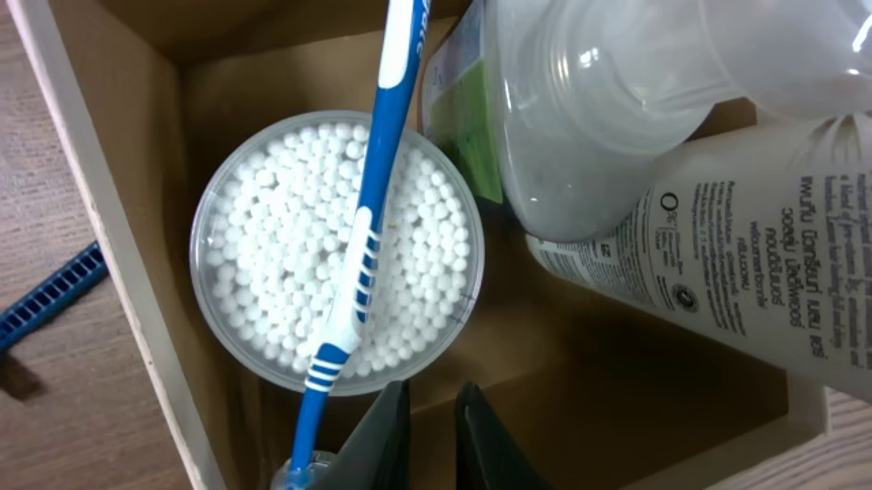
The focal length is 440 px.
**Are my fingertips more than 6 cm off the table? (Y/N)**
Y

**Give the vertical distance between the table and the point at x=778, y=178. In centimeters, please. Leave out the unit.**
13.8

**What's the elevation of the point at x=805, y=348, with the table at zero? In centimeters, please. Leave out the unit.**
14.1

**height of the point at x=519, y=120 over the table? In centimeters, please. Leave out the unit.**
10.7

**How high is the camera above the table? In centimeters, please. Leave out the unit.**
21.0

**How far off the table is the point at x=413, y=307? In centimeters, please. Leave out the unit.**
8.6

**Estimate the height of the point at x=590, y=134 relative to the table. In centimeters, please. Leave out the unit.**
12.3

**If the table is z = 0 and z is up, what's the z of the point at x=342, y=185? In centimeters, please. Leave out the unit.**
8.1

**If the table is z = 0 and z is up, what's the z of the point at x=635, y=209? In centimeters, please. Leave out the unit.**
10.0

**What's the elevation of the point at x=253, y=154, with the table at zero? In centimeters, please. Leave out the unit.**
8.0

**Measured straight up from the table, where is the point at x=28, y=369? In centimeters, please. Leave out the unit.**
0.0

